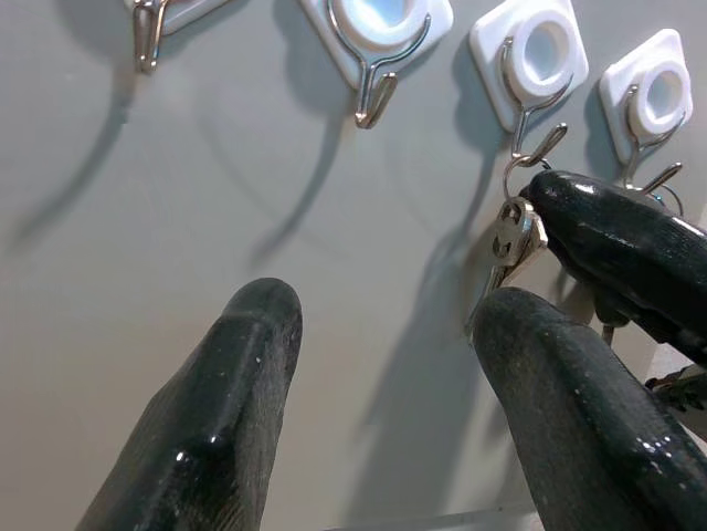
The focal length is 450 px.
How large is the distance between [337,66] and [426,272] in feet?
0.24

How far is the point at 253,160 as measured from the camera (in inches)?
5.16

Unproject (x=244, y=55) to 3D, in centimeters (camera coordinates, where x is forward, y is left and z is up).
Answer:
(12.3, 3.1, 5.8)

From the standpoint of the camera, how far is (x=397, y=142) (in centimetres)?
14.5

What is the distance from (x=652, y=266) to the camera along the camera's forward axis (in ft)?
0.43

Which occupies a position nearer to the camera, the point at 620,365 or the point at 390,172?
the point at 620,365

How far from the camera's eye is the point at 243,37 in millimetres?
122

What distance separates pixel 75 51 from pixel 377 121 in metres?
0.08

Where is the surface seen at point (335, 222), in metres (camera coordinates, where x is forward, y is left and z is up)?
(0.145, 0.007, 0.013)

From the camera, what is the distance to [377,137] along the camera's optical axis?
0.14 m

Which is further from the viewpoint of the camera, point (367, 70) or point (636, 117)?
point (636, 117)

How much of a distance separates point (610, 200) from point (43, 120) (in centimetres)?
16.1

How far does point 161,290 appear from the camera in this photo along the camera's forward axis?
13.1cm

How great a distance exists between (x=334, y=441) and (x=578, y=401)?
121 mm

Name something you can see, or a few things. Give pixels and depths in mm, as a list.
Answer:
- keys (513, 231): 154 mm

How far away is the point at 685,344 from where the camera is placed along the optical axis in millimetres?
135

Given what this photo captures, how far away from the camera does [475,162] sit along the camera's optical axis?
15.6 centimetres

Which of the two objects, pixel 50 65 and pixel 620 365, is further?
pixel 50 65
